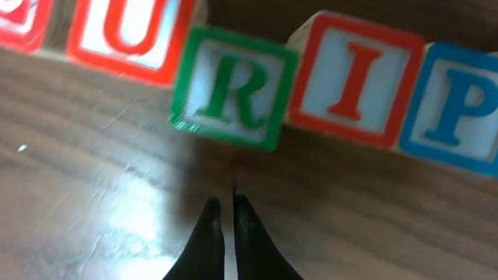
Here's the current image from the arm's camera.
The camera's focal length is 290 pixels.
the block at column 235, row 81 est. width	0.029 meters.
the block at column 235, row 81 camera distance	0.076 meters.
